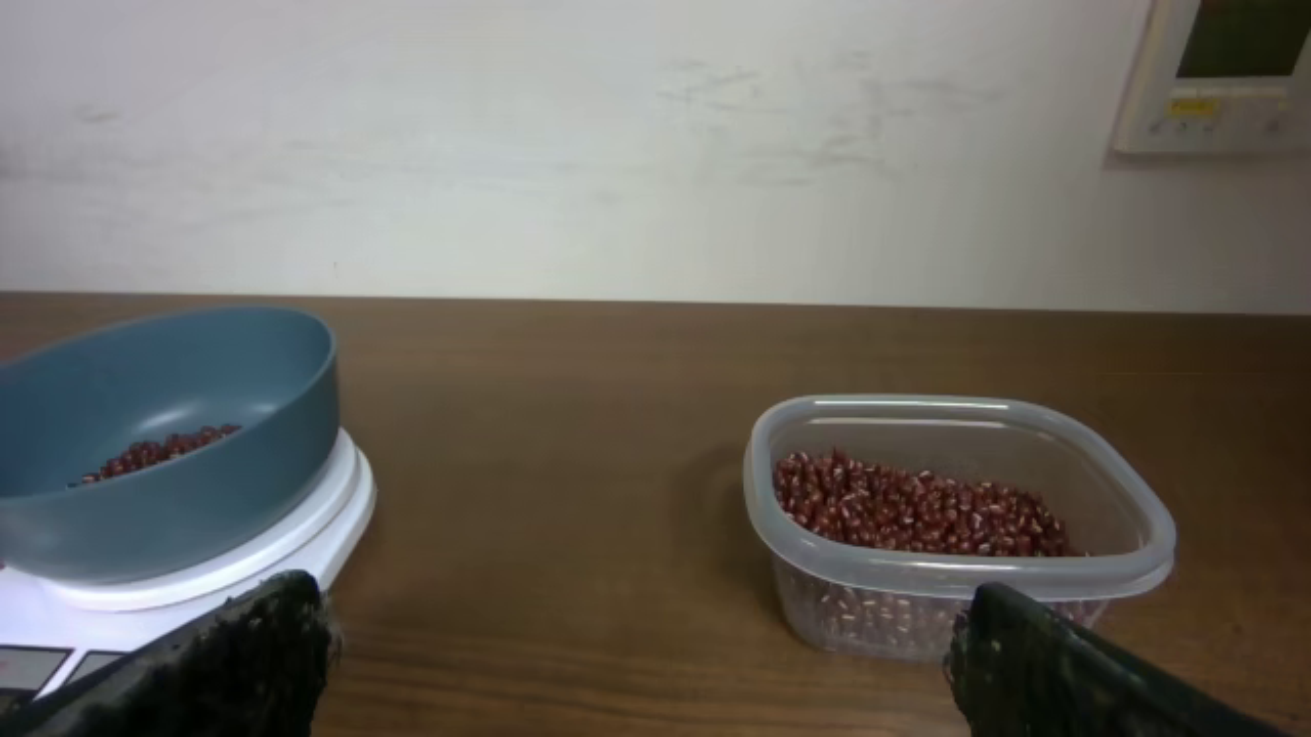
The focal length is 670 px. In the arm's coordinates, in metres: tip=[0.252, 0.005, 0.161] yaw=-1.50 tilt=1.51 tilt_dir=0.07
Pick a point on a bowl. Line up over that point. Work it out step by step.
Bowl: pixel (175, 418)
Spot straight below the gripper: below the image
Error right in the image: about -0.271 m
Error up in the image: about 0.247 m
Image right, in the arm's axes = (cos(yaw), sin(yaw)) = (cos(-1.50), sin(-1.50)) = (0.071, -0.997)
Image up, in the arm's axes = (-sin(yaw), cos(yaw)) = (0.997, 0.071)
Move = error right * image right + error up * image up = -0.271 * (0.071, -0.997) + 0.247 * (0.997, 0.071) = (0.227, 0.288) m
New position = tip + move = (0.252, 0.005) + (0.227, 0.288) = (0.479, 0.293) m
Length of the move = sqrt(0.227^2 + 0.288^2) = 0.367 m
Lined up before the move (within 0.02 m)? 0.367 >= 0.02, so no
